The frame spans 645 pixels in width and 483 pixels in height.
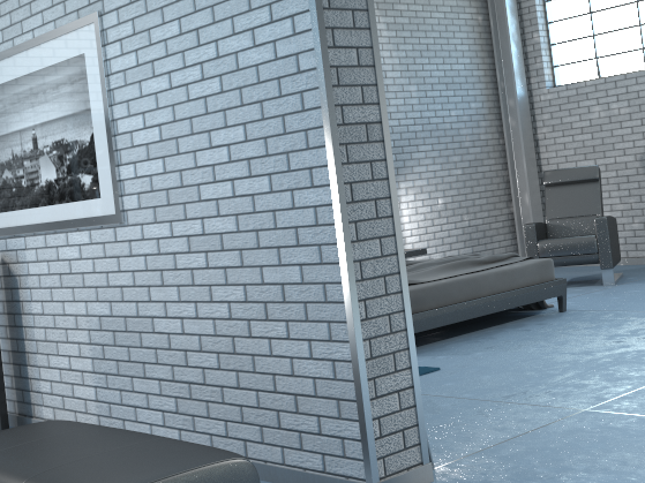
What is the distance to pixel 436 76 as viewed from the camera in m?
11.1

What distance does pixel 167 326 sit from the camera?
4.61 meters

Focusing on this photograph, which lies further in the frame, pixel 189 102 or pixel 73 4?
pixel 73 4

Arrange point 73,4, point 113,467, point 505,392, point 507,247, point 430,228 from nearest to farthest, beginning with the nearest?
point 113,467
point 73,4
point 505,392
point 430,228
point 507,247

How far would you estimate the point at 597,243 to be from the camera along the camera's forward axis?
9.49 m

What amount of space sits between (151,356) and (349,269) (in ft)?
4.63

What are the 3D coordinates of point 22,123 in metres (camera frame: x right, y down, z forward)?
(-1.61, -0.63, 5.39)

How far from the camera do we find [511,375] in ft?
19.2

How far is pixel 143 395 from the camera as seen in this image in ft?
15.8

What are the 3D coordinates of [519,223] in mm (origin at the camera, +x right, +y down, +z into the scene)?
(2218, -216, 11752)

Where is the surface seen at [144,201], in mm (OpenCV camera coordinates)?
(-813, -184, 4637)

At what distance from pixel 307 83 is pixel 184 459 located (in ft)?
4.66

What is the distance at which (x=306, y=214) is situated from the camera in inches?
152

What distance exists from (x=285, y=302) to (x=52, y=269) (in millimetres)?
1855

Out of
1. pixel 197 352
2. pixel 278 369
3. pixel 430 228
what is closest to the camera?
pixel 278 369

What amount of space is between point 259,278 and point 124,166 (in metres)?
1.05

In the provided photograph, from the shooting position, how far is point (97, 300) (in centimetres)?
504

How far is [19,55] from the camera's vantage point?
17.5ft

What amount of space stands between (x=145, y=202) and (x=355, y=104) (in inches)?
50.7

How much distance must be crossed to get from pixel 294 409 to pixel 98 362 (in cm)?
147

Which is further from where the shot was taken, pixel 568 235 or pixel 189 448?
pixel 568 235

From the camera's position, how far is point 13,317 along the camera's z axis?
5742 millimetres

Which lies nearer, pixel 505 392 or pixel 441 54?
pixel 505 392
